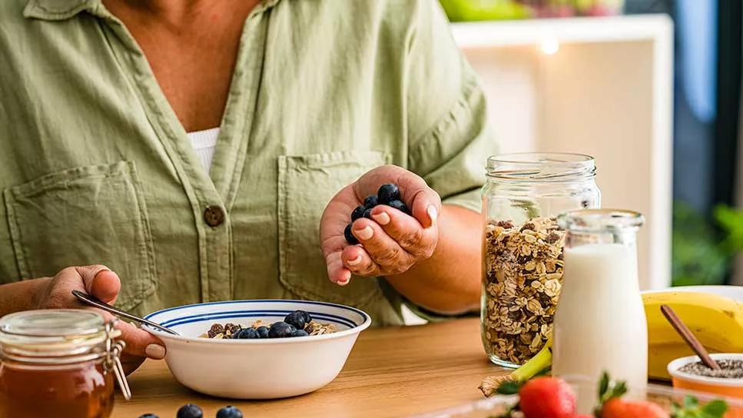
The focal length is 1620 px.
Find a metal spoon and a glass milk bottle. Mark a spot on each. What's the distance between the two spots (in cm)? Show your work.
Metal spoon: at (118, 311), depth ≈ 116.8 cm
Glass milk bottle: at (600, 303), depth ≈ 110.2 cm
Difference in the image plane ≈ 33.9 cm
Depth difference = 116.8 - 110.2 = 6.6 cm
Distance = sqrt(difference in the image plane^2 + depth difference^2) = sqrt(33.9^2 + 6.6^2) = 34.5 cm
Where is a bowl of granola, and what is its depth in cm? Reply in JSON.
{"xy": [257, 346], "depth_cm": 114.4}
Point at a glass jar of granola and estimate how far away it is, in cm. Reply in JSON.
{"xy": [526, 247], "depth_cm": 124.1}
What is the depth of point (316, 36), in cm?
149.1
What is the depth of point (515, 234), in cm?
125.0
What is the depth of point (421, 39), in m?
1.51
